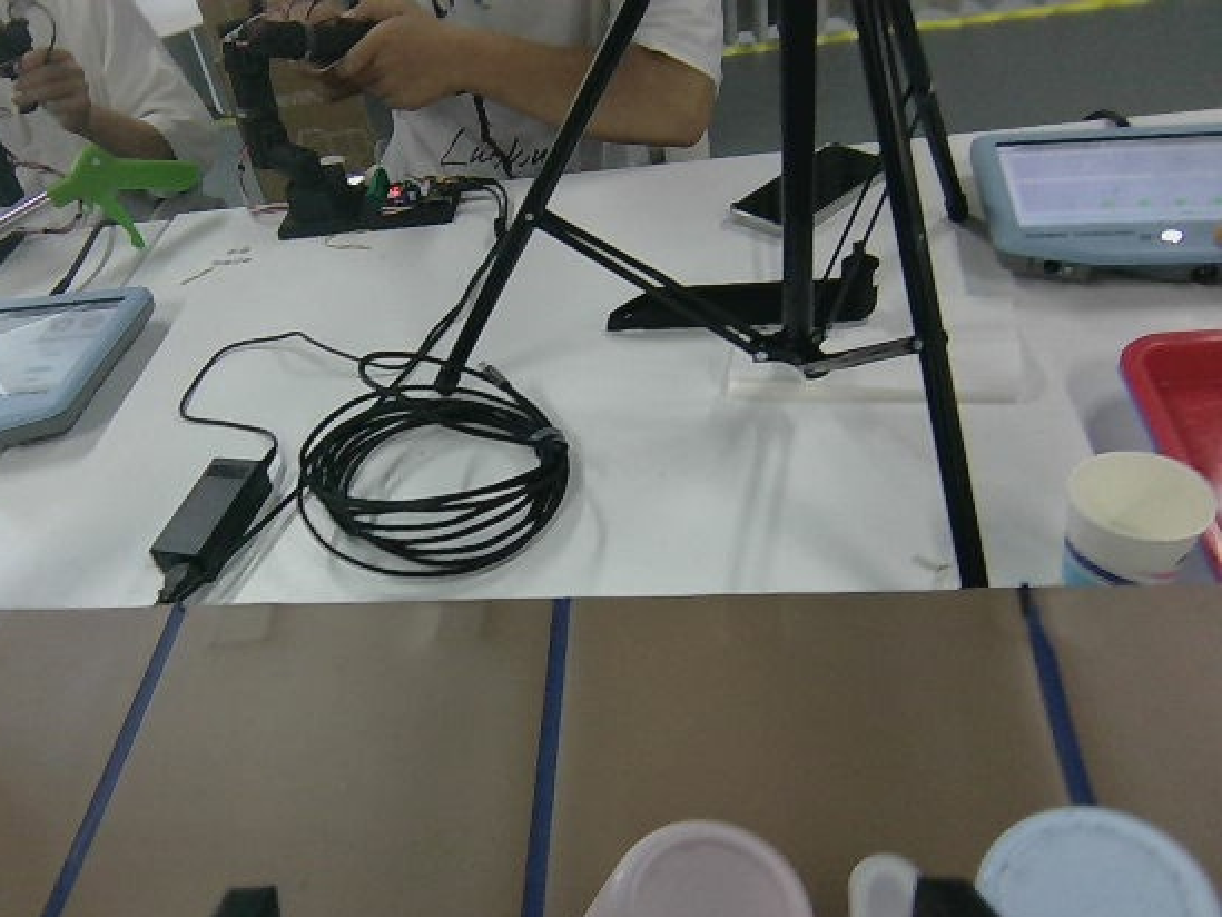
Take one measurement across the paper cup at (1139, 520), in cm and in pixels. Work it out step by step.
True size: about 6.9 cm
Edge pixels: (1139, 452), (1139, 584)
Size in the image = 584 - 452 = 132 px
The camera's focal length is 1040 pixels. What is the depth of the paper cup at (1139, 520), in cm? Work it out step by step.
Distance from the camera = focal length * true size / size in the image = 1040 * 6.9 / 132 = 54.4 cm
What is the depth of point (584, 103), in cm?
73.6
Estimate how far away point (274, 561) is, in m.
0.685
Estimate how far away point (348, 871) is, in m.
0.484
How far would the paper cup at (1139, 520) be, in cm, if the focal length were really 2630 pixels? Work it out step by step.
Distance from the camera = focal length * true size / size in the image = 2630 * 6.9 / 132 = 137.5 cm
